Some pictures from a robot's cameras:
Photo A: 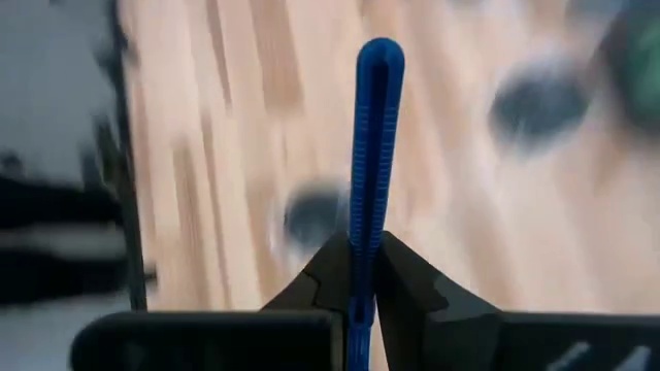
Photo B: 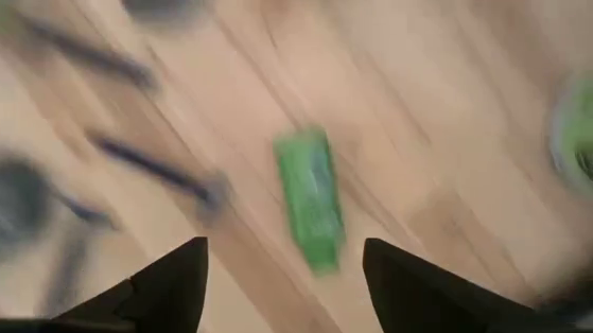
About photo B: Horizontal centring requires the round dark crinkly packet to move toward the right.
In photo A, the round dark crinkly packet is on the right.
